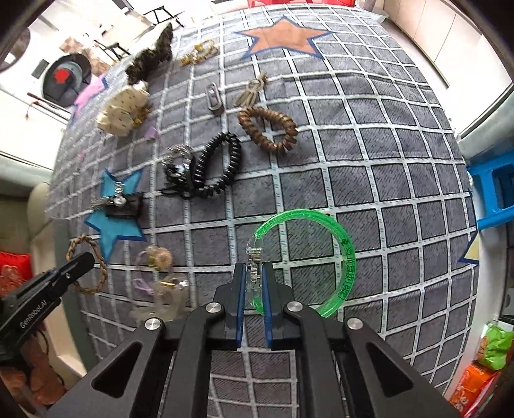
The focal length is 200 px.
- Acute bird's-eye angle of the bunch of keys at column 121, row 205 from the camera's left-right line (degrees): 6
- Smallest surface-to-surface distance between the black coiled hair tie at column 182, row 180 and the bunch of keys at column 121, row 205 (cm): 3
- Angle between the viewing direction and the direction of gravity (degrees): 15
